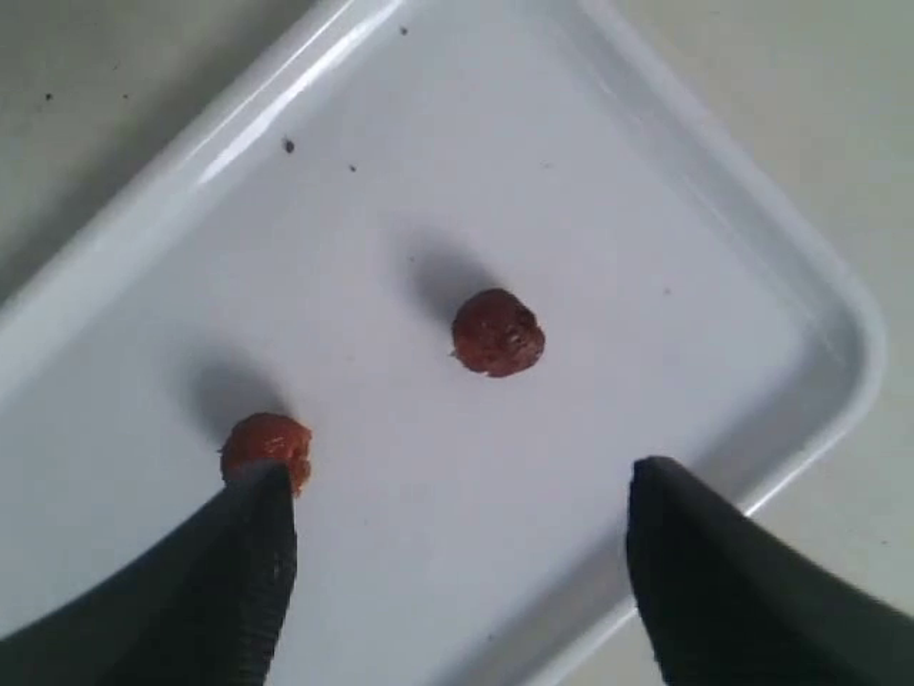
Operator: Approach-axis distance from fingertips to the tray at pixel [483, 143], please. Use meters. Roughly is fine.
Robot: 0.12 meters.
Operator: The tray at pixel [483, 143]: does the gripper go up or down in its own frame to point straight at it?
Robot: Up.
